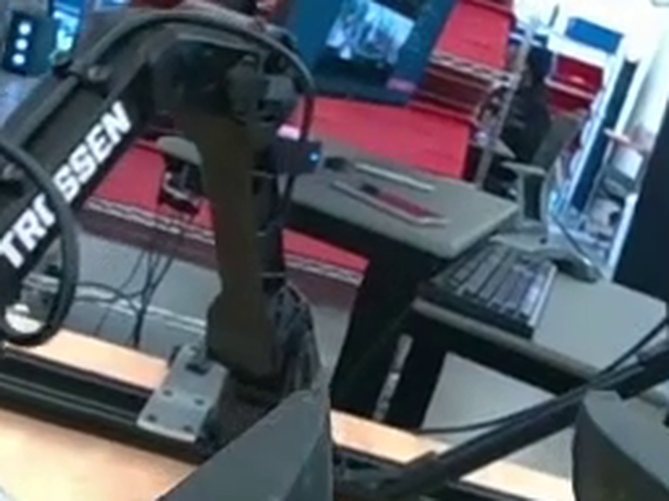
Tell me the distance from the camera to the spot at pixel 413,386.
Approximately 1.27 metres.
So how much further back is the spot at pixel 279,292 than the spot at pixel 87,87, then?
Approximately 0.24 metres.
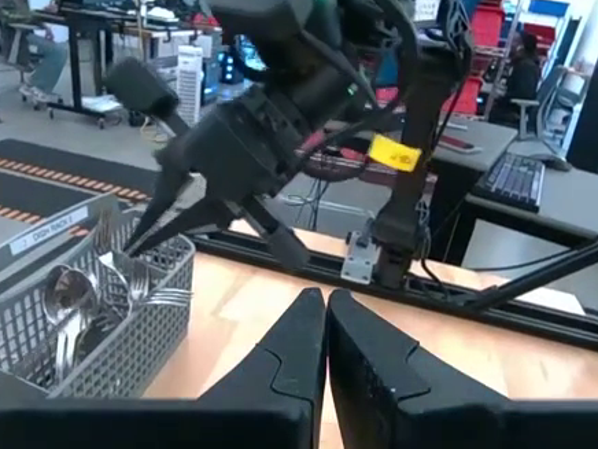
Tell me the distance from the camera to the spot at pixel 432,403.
Approximately 0.06 metres.
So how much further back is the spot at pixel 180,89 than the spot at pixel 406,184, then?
Approximately 2.49 metres.
